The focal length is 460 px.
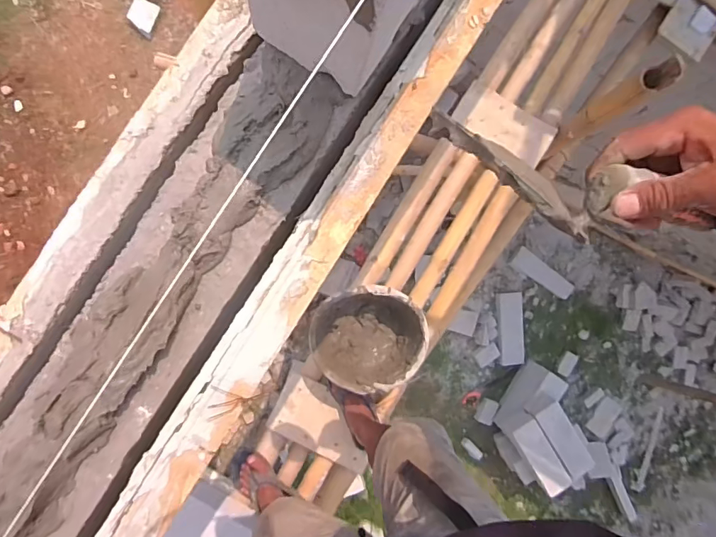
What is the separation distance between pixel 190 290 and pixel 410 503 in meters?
0.491

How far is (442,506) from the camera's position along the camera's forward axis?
0.592 metres

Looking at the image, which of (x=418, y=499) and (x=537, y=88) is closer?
(x=418, y=499)

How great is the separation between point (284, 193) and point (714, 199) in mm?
297

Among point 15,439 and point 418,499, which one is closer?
point 15,439

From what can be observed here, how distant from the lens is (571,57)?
1.368 meters

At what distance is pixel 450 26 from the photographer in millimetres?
396

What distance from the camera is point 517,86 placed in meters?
1.374

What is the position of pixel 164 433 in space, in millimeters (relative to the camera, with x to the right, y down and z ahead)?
(-154, 131, 363)

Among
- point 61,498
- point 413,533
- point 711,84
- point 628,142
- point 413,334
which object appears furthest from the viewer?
point 711,84

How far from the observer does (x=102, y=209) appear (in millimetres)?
367

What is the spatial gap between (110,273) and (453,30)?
351mm

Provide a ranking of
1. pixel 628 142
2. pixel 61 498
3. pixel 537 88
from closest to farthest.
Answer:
1. pixel 628 142
2. pixel 61 498
3. pixel 537 88

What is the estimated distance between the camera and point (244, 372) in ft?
1.216

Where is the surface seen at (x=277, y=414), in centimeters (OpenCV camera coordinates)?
(-22.7, 41.0, 128.6)

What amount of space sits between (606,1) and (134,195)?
1530 mm

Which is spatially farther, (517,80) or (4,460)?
(517,80)

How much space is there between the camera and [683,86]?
1981mm

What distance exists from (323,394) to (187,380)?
971mm

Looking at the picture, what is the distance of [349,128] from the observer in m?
0.386

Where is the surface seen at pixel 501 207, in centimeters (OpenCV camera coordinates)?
(42.7, -18.0, 138.0)

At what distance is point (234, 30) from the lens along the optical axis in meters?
0.384

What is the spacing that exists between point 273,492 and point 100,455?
101.9cm
